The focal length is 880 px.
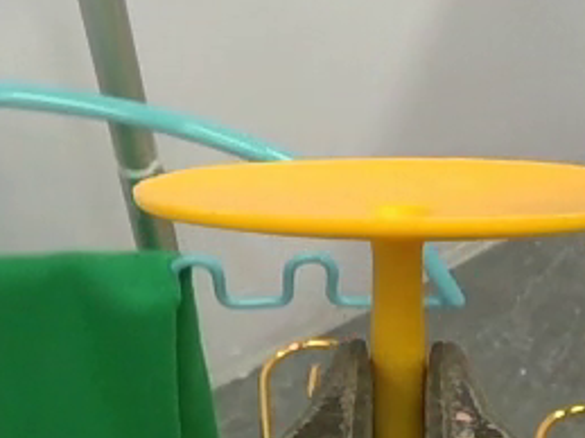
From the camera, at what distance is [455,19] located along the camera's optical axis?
31.66 inches

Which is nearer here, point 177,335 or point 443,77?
point 177,335

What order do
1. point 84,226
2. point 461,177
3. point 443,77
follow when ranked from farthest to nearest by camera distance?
point 443,77 > point 84,226 > point 461,177

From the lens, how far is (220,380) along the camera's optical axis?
0.838 metres

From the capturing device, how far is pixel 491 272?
0.943m

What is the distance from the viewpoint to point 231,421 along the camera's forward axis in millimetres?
802

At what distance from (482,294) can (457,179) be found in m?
0.801

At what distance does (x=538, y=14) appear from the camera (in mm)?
874

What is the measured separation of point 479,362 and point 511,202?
0.745 meters

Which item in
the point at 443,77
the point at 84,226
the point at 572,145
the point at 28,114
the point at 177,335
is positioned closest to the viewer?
the point at 177,335

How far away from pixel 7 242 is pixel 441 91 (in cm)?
41.2

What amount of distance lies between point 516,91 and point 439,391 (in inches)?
32.95

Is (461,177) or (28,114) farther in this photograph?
(28,114)

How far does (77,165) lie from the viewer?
2.184 ft

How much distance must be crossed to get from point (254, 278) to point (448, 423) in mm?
706

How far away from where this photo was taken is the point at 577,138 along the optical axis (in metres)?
1.022

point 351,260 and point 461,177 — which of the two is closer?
point 461,177

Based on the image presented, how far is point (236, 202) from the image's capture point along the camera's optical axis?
0.119 meters

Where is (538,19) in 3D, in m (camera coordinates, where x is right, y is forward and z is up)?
(0.251, 0.876, 0.204)

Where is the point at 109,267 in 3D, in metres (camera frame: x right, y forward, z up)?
(-0.073, 0.370, -0.020)

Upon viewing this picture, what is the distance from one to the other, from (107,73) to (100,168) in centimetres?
26.4

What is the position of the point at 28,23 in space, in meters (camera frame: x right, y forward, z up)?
(-0.168, 0.599, 0.126)

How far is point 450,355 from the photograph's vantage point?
0.433 ft
